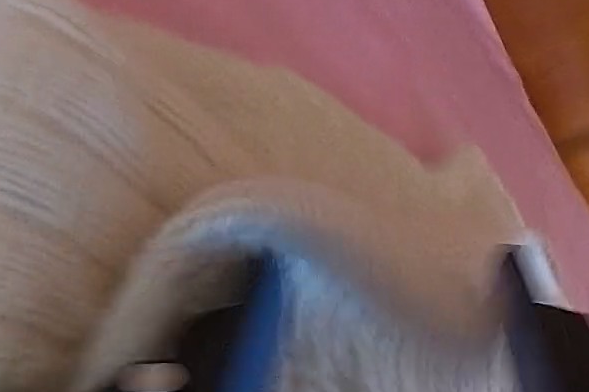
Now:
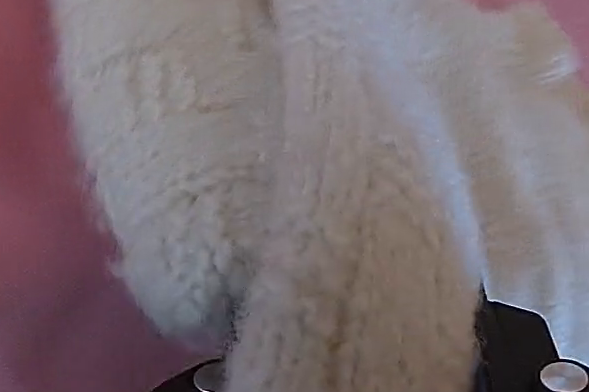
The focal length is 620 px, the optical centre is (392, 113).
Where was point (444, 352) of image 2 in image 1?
moved
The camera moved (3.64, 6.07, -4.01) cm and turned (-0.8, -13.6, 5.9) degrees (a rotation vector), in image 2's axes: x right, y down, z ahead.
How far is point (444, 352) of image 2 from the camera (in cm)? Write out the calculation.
In image 1: it moved, so can't triangulate
Depth by eye ≈ 8.8 cm
